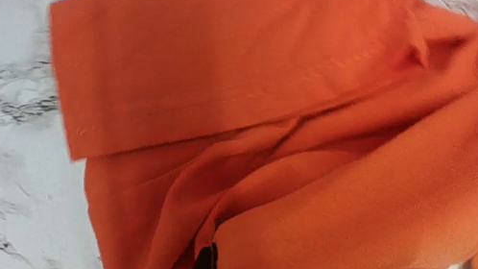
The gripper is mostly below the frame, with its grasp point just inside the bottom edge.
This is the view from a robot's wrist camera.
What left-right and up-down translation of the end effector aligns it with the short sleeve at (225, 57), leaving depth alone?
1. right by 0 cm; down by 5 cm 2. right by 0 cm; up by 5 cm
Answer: 2.
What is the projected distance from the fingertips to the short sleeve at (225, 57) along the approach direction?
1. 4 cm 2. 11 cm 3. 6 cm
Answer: 3.
